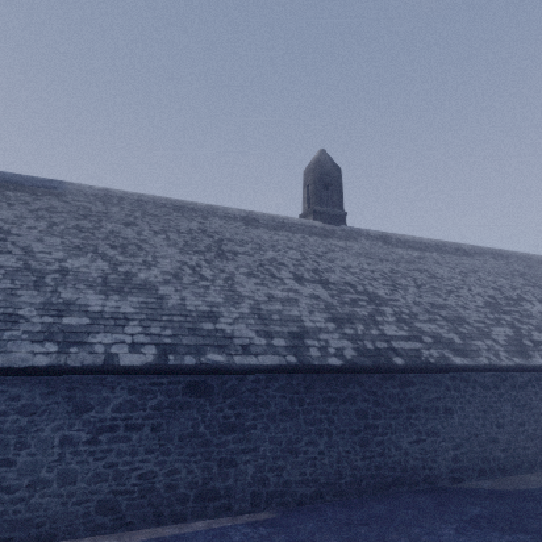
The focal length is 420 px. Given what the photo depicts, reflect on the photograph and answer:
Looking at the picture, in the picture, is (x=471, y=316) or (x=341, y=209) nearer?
(x=471, y=316)

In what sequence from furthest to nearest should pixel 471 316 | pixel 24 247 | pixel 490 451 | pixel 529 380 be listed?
pixel 471 316 > pixel 529 380 > pixel 490 451 > pixel 24 247

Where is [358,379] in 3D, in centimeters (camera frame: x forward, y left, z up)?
(1117, -223, -267)

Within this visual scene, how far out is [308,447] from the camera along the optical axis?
33.8 ft

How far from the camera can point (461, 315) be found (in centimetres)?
1538

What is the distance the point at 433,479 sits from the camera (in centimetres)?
1152

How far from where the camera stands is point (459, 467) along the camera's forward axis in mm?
11927

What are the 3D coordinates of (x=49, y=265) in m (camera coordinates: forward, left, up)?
(10.84, 5.60, 0.22)

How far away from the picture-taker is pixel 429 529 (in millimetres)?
8683

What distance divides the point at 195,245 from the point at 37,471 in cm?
754

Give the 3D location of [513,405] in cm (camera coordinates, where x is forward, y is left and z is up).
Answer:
(1315, -726, -392)

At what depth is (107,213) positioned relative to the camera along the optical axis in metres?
14.2

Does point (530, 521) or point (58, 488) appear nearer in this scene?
point (58, 488)

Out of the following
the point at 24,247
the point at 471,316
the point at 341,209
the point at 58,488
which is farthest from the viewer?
the point at 341,209

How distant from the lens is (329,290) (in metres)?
14.1

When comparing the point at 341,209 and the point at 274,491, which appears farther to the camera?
the point at 341,209

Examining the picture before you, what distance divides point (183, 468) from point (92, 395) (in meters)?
2.36

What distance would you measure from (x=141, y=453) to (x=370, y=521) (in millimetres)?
4720

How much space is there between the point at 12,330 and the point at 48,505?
3231 mm

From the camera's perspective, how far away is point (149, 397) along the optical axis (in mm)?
9119

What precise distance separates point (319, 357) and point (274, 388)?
55.5 inches

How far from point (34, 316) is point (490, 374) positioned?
1235 cm

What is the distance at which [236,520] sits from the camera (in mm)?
9182
